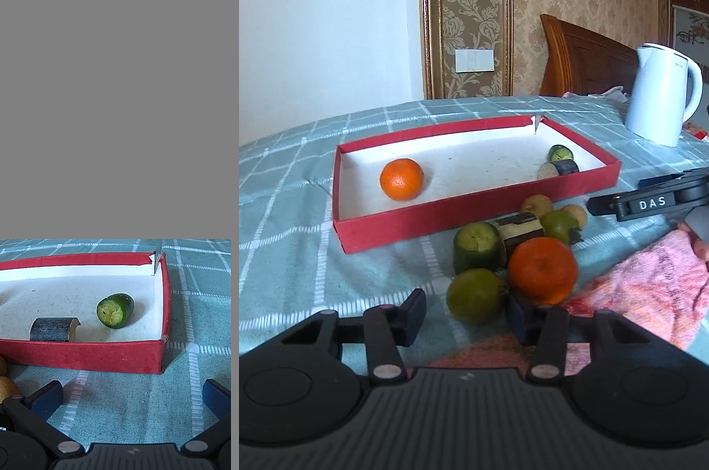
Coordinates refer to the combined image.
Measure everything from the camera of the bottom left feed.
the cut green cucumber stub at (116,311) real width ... 32 mm.
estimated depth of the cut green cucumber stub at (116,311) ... 200 mm.
